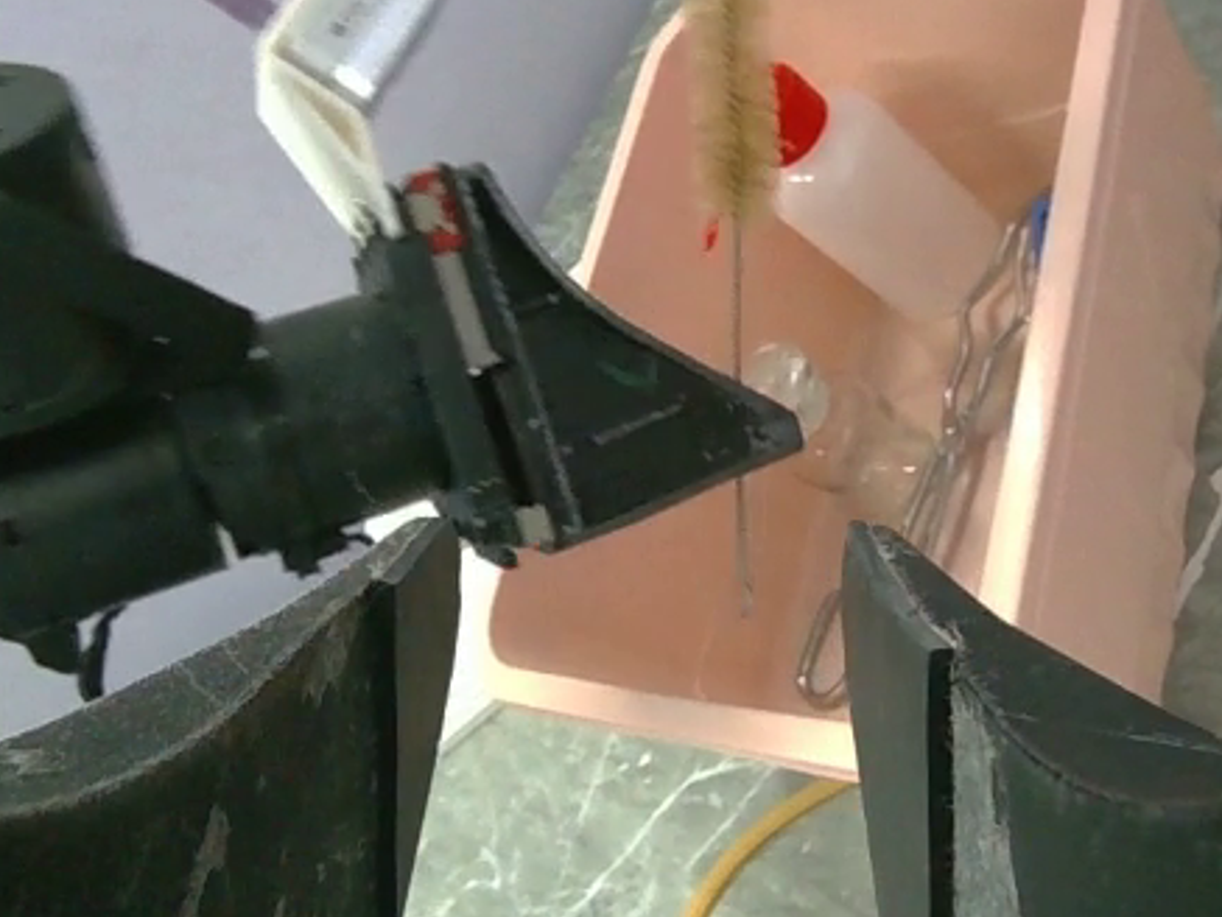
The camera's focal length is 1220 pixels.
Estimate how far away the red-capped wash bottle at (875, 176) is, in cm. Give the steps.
Real size ≈ 5.4 cm
Opposite edges: (820, 247), (908, 136)
Apparent size = √((908 − 820)² + (247 − 136)²) = 142 px
Depth = focal length × real size ÷ apparent size = 1220 × 5.4 ÷ 142 = 46.4 cm
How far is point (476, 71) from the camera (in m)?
0.78
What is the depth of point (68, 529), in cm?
26.4
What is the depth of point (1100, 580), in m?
0.34
